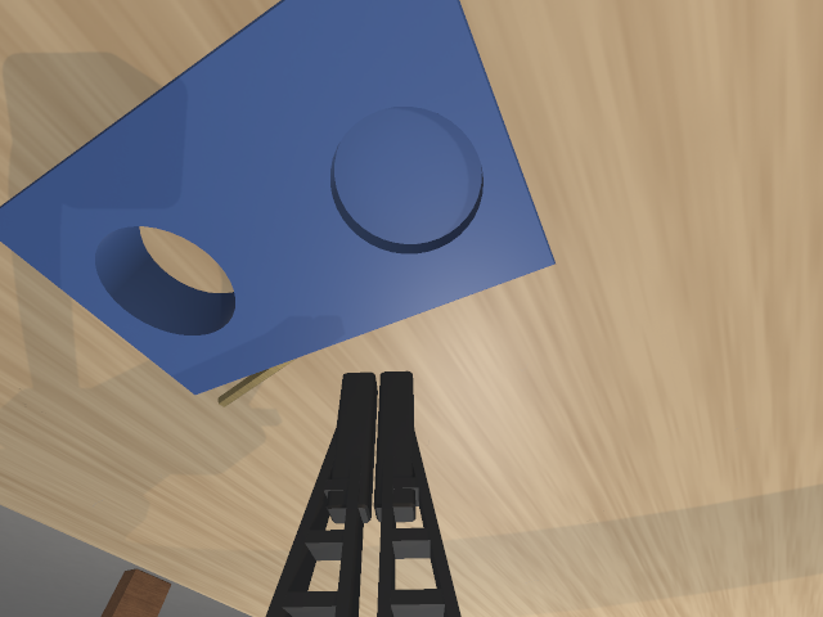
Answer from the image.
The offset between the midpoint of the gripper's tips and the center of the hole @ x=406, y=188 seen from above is 3.4 cm.
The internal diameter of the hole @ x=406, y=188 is 4.2 cm.
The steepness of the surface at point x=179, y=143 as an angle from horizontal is 0°.
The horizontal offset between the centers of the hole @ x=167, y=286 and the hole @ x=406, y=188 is 9.0 cm.
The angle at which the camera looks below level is 50°.
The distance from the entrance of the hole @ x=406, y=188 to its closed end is 0.6 cm.
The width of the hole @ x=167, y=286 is 4.6 cm.
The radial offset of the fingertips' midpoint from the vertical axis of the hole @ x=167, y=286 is 7.8 cm.
